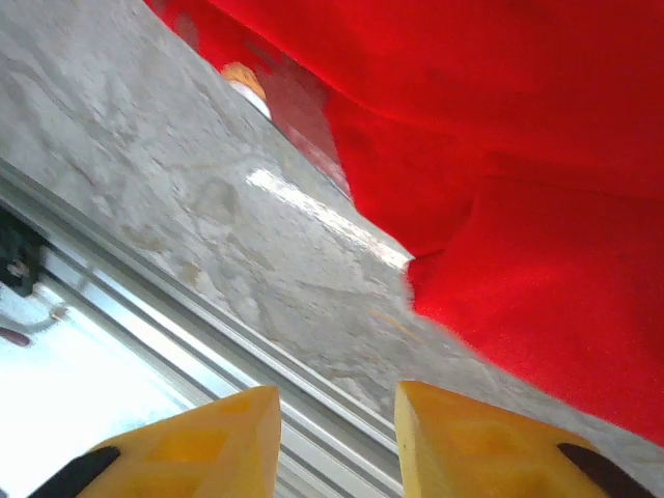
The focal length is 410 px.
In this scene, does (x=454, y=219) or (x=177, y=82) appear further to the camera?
(x=177, y=82)

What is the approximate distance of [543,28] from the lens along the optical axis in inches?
6.02

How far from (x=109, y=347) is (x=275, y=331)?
180mm

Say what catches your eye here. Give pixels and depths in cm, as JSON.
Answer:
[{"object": "shirt", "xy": [497, 155], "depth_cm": 17.7}]

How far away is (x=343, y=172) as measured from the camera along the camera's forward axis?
0.21 metres

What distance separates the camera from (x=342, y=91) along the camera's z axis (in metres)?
0.19

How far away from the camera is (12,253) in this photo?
34.2 cm

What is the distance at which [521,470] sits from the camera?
58 millimetres

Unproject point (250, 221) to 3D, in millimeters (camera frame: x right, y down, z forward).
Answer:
(-50, -17, 246)

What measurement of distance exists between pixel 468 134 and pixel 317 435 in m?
0.22

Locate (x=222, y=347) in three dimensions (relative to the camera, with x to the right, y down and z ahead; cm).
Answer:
(-8.1, 7.1, 29.5)

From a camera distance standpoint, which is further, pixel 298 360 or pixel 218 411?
pixel 298 360

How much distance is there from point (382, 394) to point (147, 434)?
0.663 feet

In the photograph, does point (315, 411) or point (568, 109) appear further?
point (315, 411)

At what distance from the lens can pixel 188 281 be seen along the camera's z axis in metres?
0.28

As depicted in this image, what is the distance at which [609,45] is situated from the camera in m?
0.15

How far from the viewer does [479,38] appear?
161mm

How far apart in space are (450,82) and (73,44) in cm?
23.9
